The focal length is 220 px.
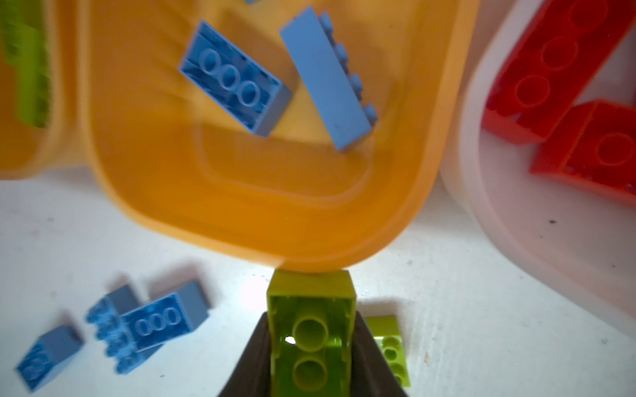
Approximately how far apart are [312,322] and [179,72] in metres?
0.165

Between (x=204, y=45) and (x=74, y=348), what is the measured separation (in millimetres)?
301

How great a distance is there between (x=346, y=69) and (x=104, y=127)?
12.8 centimetres

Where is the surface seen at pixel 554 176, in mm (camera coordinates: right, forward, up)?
(116, 104, 9)

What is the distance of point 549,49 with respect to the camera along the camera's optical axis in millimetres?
97

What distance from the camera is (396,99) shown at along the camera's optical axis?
12.9 cm

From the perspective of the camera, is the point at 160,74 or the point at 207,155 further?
the point at 207,155

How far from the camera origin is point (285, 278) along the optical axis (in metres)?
0.086

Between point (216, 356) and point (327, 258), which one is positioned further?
point (216, 356)

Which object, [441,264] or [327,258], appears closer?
[327,258]

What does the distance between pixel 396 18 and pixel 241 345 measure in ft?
0.788

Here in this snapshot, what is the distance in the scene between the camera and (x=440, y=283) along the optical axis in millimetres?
140

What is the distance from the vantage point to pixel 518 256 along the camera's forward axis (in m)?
0.072

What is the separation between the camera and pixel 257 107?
0.430ft

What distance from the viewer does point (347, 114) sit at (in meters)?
0.109

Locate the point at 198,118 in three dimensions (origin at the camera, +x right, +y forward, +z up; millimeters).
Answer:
(-78, 163, 54)

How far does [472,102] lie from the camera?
70 mm
